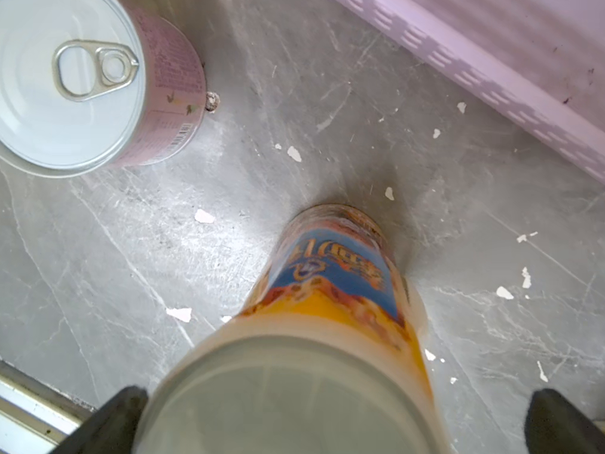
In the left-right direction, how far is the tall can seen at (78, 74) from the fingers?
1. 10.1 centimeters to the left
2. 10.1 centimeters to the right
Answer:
1.
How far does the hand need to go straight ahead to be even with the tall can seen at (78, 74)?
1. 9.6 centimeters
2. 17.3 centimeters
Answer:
1.
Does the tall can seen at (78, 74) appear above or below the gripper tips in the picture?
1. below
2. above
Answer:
2.
